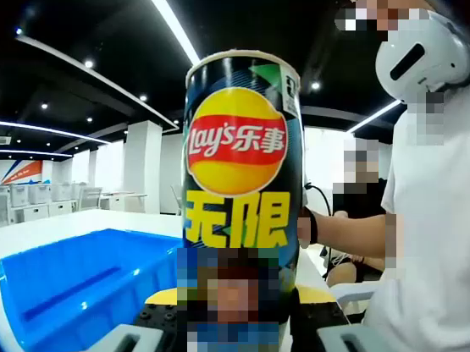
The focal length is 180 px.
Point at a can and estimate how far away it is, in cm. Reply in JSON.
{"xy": [243, 126], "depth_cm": 6.3}
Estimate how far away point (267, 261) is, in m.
0.071
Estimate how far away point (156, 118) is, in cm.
380.9
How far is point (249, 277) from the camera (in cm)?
6.9
